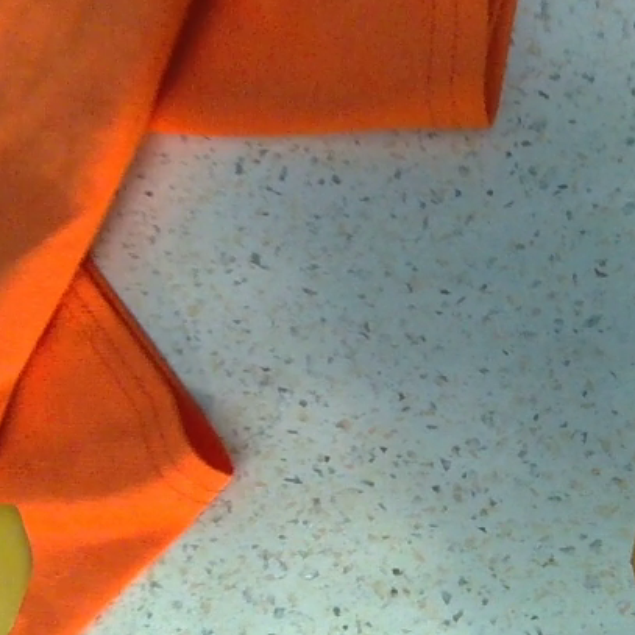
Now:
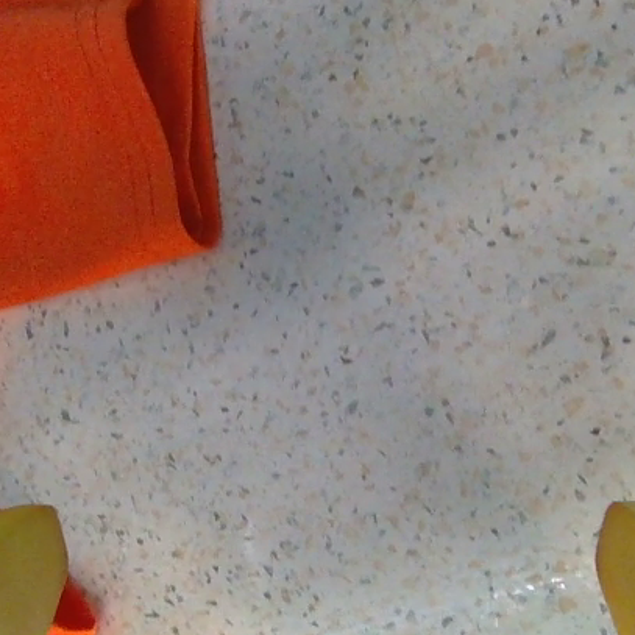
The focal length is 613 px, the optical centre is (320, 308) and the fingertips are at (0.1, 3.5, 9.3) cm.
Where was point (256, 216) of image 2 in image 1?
[539, 110]
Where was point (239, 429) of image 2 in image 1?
[455, 315]
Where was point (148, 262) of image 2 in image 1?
[405, 126]
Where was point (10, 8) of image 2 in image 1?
out of view
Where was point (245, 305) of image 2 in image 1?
[501, 193]
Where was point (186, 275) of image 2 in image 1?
[441, 150]
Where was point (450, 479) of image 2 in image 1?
out of view
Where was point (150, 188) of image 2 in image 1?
[451, 43]
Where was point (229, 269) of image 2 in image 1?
[492, 155]
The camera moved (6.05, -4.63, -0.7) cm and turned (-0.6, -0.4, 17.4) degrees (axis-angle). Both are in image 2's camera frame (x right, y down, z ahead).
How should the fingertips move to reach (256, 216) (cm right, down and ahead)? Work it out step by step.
Same point in image 1: (539, 110)
Lens distortion: small
Corrected for the turn = (539, 110) rotated by (0.6, 0.4, -17.4) degrees = (474, 45)
Parallax in x = 474 - 256 = 218 px
Pixels from centre = 474 - 320 = 154 px
Depth = (focal length * move right - pixels from centre * move ahead) / parallax = (613 * 6.05 - 154 * (-0.7)) / 218 = (3708.65 - (-107.8)) / 218 = 3816.45 / 218 = 17.5 cm
Right of the camera = (x - centre x) * depth / focal length = (256 - 320) * 17.5 / 613 = -1.8 cm
Down from the camera = (y - centre y) * depth / focal length = (216 - 308) * 17.5 / 613 = -2.6 cm
Offset = (right, down, depth) - fingertips = (-1.8, -2.6, 17.5) - (0.1, 3.5, 9.3) = (-1.9, -6.1, 8.2) cm
Between the fingers? no
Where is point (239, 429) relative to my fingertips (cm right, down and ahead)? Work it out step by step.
Same point in image 1: (455, 315)
Lens distortion: small
Corrected for the turn = (455, 315) rotated by (0.6, 0.4, -17.4) degrees = (454, 267)
Parallax in x = 454 - 239 = 215 px
Pixels from centre = 454 - 320 = 134 px
Depth = (focal length * move right - pixels from centre * move ahead) / parallax = (613 * 6.05 - 134 * (-0.7)) / 215 = (3708.65 - (-93.8)) / 215 = 3802.45 / 215 = 17.7 cm
Right of the camera = (x - centre x) * depth / focal length = (239 - 320) * 17.7 / 613 = -2.3 cm
Down from the camera = (y - centre y) * depth / focal length = (429 - 308) * 17.7 / 613 = 3.5 cm
Offset = (right, down, depth) - fingertips = (-2.3, 3.5, 17.7) - (0.1, 3.5, 9.3) = (-2.4, 0.0, 8.4) cm
Between the fingers? no
